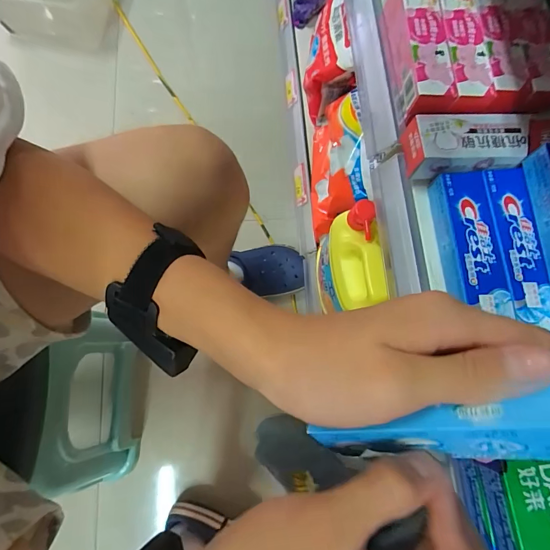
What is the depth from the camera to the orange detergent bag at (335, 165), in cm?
63.9
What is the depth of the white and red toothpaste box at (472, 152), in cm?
34.0
